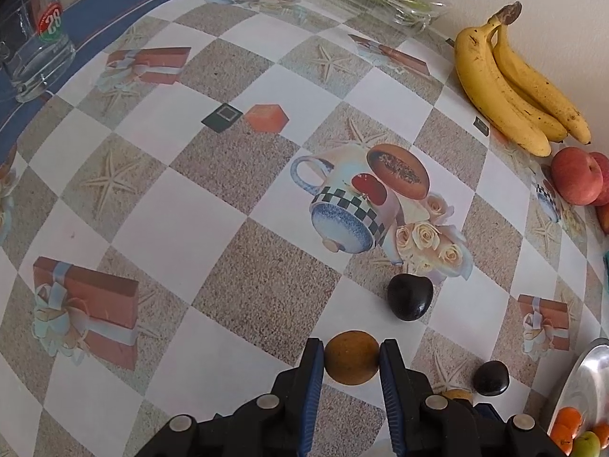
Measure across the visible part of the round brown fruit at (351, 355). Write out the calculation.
Real size ≈ 2.5 cm
Edges: (351, 330), (351, 385)
Size in the image = 385 - 330 = 55 px
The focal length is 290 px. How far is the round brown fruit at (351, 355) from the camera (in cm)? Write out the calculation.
Depth = focal length * real size / size in the image = 290 * 2.5 / 55 = 13.2 cm
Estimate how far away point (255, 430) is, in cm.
6.4
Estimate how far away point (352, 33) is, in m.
0.231
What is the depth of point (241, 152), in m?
0.169
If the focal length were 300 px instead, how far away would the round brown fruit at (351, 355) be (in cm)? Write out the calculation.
Depth = focal length * real size / size in the image = 300 * 2.5 / 55 = 13.6 cm
